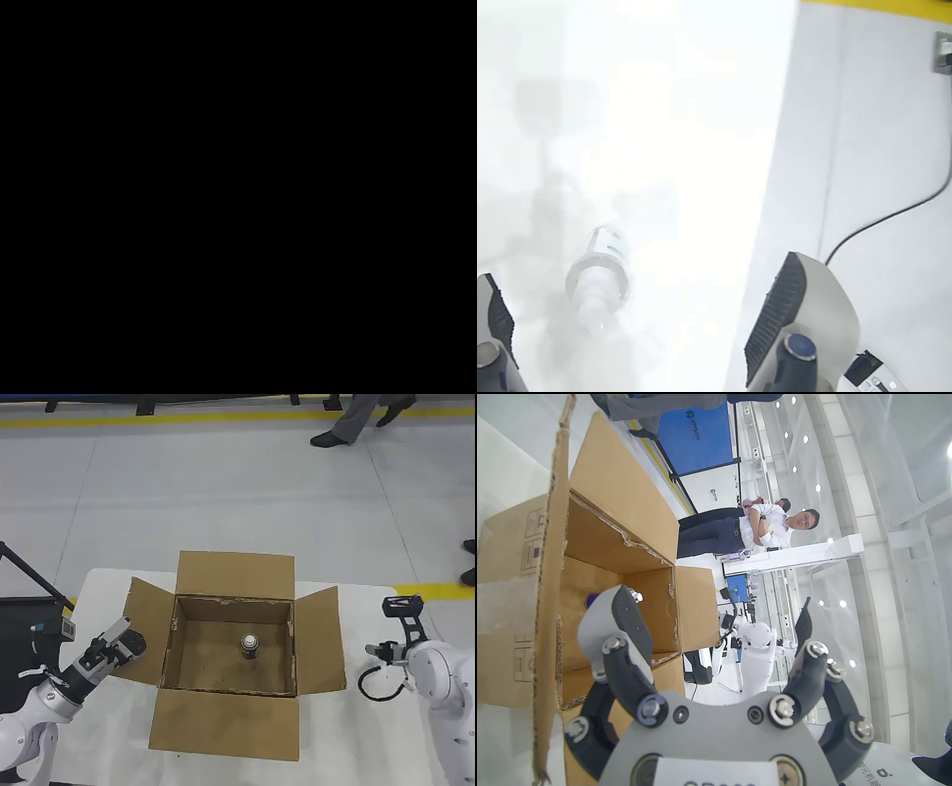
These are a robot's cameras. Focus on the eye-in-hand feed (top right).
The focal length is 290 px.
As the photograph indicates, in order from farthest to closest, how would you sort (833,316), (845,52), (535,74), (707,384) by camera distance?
(845,52), (707,384), (535,74), (833,316)

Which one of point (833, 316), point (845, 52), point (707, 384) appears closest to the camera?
point (833, 316)

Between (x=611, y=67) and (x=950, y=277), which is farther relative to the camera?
(x=950, y=277)

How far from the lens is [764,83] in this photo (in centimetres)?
27.1

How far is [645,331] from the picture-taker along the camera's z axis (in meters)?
0.27

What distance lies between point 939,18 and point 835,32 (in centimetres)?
36.9

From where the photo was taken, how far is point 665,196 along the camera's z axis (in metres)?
0.25

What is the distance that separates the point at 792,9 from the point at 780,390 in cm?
28.7

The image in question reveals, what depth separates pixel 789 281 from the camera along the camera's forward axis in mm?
96

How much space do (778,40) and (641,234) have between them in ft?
0.65

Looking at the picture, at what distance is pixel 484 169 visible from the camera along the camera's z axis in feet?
0.68

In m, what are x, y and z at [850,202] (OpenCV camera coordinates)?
(0.404, 0.030, 0.986)

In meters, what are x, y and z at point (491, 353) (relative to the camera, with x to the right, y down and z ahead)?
(-0.059, 0.042, 0.062)

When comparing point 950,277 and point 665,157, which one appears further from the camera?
point 950,277

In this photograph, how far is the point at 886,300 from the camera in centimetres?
107.5

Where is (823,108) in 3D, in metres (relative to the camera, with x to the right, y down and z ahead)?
(0.295, -0.233, 0.927)

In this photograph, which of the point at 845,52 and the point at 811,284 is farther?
the point at 845,52

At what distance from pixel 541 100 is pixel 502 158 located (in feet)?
0.18

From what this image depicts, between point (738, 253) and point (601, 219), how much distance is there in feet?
0.43

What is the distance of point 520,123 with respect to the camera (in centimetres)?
21.4

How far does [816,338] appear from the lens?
0.266 ft

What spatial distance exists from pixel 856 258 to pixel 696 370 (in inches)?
34.04

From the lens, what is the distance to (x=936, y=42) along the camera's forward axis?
3.367 ft
